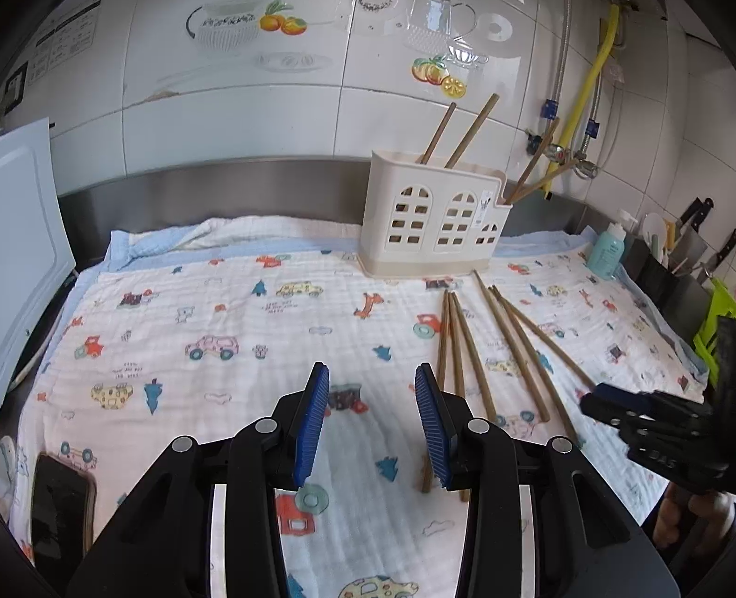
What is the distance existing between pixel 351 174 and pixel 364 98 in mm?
119

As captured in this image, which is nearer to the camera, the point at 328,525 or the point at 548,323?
the point at 328,525

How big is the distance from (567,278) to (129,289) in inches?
26.48

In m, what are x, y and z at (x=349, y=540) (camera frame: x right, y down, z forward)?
(-0.012, 0.144, 0.127)

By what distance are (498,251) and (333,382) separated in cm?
38.4

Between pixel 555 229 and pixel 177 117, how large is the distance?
0.78m

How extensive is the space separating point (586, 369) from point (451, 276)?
0.712 feet

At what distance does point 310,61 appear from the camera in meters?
0.28

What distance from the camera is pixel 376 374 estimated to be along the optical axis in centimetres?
23.4

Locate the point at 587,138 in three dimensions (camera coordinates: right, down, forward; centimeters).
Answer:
(47.2, -34.7, 40.9)

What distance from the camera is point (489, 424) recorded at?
3.00 inches

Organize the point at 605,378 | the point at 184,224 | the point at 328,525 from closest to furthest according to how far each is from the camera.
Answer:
the point at 328,525, the point at 605,378, the point at 184,224

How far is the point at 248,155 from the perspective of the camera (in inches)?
13.66

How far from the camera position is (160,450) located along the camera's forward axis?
0.472 ft

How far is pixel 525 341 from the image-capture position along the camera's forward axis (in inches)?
11.00

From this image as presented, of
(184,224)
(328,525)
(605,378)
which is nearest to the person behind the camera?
(328,525)

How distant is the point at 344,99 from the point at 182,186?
25.8 cm

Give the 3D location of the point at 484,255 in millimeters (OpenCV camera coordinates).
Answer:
(163, -61, 379)

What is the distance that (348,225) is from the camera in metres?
0.42

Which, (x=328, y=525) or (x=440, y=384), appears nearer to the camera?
(x=328, y=525)

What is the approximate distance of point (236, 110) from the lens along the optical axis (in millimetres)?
299

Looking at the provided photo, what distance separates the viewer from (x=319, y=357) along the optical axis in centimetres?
24.0

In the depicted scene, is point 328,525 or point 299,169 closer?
point 328,525
